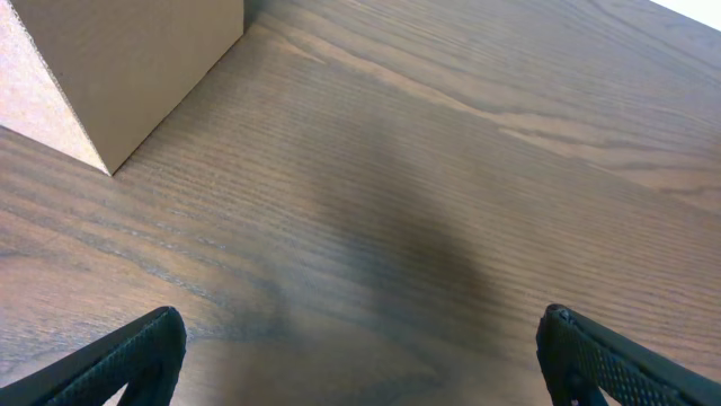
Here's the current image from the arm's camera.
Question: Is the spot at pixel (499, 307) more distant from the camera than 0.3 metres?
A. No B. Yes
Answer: A.

